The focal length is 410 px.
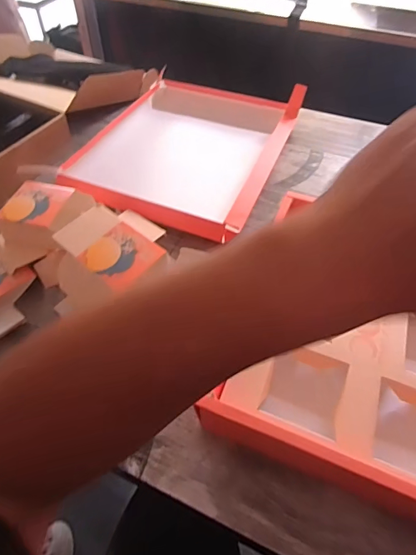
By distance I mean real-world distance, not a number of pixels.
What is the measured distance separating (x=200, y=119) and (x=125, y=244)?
1.542 feet

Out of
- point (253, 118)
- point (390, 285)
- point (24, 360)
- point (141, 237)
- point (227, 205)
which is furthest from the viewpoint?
point (253, 118)

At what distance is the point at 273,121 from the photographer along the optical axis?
86.4 centimetres

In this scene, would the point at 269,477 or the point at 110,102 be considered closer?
the point at 269,477

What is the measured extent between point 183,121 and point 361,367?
64.0 cm

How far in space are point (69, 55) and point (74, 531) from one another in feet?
3.940

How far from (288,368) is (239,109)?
23.49 inches

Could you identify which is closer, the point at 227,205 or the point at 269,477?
the point at 269,477

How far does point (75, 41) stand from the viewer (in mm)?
1507

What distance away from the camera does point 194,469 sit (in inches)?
19.22

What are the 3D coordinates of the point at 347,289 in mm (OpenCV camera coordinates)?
(62, 2, 182)

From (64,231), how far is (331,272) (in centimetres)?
45.7

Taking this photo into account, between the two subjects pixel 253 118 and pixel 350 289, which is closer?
pixel 350 289

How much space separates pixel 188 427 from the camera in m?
0.508

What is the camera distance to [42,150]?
741 millimetres

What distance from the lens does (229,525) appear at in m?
0.457

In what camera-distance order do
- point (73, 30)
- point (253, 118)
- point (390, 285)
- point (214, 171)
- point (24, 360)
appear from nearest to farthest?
point (390, 285) → point (24, 360) → point (214, 171) → point (253, 118) → point (73, 30)

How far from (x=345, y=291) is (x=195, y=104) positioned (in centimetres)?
82.6

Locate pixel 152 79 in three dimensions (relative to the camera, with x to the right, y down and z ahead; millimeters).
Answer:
(-139, -501, 938)

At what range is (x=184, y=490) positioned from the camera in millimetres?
475

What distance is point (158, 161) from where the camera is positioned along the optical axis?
79.1 cm

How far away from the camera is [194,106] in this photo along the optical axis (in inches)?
35.13

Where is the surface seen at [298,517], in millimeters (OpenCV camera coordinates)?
(92, 227, 460)
